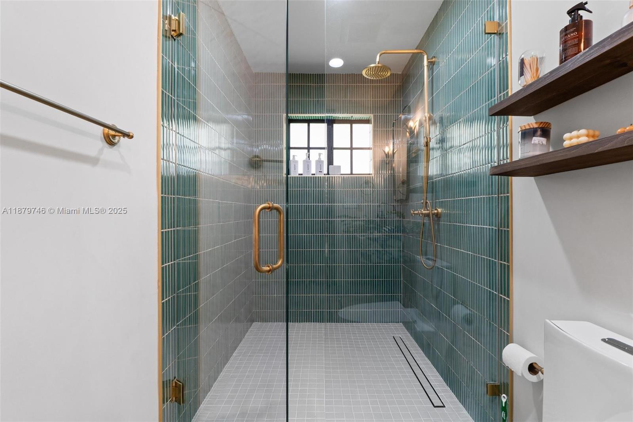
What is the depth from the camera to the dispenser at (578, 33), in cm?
71.6
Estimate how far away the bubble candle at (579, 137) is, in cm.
73.4
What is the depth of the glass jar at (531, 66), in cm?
84.8
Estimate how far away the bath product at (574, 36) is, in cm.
71.6
